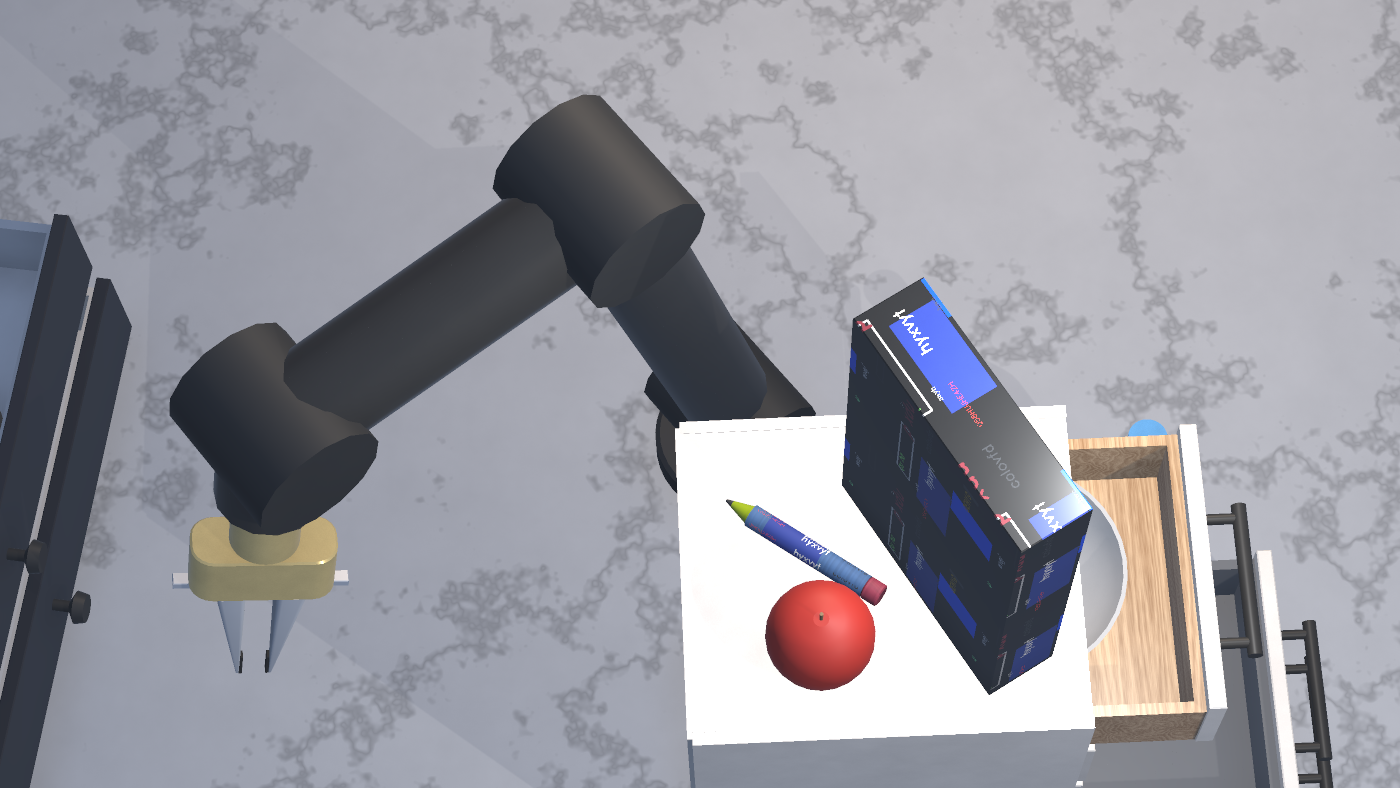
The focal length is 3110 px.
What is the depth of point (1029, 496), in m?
1.871
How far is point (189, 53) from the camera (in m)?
2.853
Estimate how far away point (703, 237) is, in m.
2.771
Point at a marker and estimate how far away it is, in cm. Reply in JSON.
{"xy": [810, 552], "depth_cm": 214.5}
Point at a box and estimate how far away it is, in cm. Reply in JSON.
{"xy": [960, 486], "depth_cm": 190.0}
